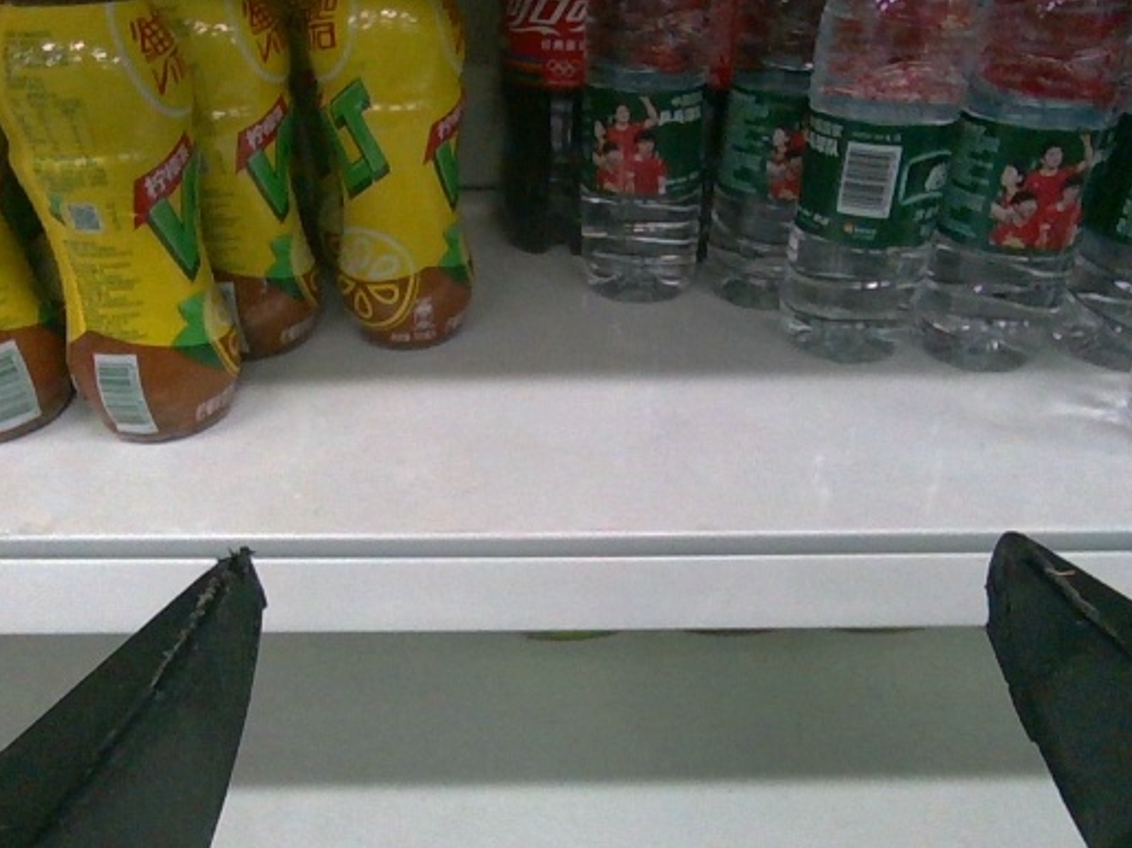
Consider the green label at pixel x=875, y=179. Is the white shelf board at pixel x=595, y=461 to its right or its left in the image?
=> Left.
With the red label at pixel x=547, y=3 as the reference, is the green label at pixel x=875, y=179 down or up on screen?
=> Down.
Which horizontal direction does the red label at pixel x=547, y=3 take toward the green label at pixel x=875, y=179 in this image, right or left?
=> Right.
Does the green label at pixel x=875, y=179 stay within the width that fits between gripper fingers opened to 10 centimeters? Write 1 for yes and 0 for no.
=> 1
